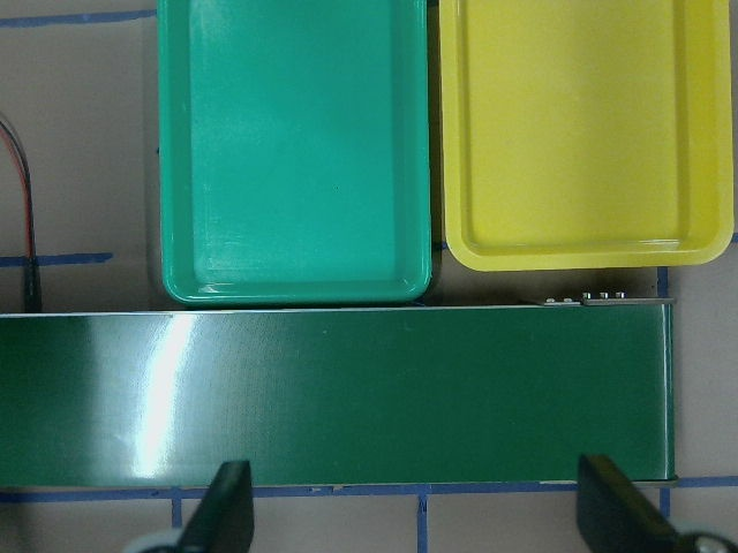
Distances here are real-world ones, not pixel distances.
The point at (374,429) lies at a distance from the point at (296,371) of about 8.2 centimeters.
The nearer to the camera, of the point at (490,394) and the point at (604,467), is the point at (604,467).
Relative to the camera, the point at (315,218) sits at a depth of 52.3 centimeters.
The estimated distance from the point at (424,459) to the point at (315,218) is 24.4 centimeters.
The depth of the point at (374,429) is 45.8 centimeters.
